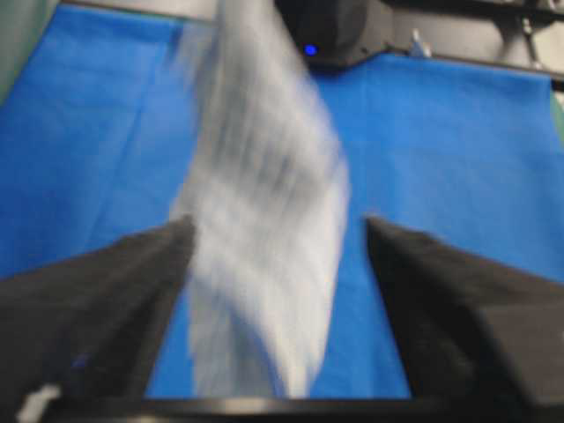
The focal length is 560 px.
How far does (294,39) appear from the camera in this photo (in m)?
0.78

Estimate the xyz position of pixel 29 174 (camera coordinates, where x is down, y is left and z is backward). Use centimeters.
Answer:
(-3.7, 27.1, -62.4)

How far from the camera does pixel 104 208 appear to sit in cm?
60.1

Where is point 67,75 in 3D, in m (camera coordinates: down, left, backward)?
(-0.173, 0.269, -0.734)

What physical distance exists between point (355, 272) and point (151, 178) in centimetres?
25.2

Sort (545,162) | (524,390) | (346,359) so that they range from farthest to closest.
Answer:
(545,162) > (346,359) > (524,390)

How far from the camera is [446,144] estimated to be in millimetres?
715

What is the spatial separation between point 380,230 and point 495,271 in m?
0.04

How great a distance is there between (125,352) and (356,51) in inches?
28.04

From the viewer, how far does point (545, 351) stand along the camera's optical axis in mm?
87

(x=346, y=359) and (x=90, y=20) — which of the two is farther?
(x=90, y=20)

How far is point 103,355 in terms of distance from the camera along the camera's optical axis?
130mm

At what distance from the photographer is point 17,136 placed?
66.1 centimetres

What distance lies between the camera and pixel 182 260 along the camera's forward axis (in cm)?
15.5

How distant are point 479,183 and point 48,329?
65.5 centimetres

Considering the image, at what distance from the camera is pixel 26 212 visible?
58.8 centimetres

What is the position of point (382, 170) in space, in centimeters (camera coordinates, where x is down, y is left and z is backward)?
(-4.4, -13.4, -67.6)

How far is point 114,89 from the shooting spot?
0.72 meters

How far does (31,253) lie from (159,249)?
473 mm

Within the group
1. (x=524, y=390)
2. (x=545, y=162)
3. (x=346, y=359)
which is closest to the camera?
(x=524, y=390)

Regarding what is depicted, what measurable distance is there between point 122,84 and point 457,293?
0.70 metres

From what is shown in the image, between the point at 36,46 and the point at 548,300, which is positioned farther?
the point at 36,46

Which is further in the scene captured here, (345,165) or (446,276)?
(345,165)
